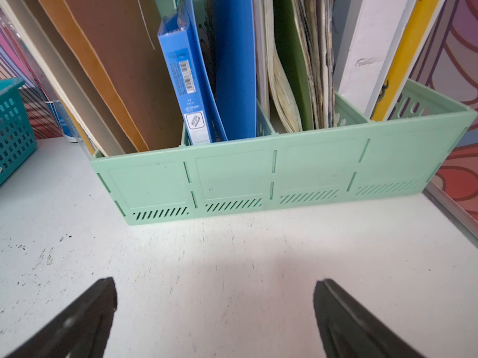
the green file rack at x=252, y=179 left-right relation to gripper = Right.
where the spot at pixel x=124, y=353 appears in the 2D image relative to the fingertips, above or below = Below.
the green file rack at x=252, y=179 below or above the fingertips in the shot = Above.
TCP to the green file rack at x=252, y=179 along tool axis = 0.116 m.
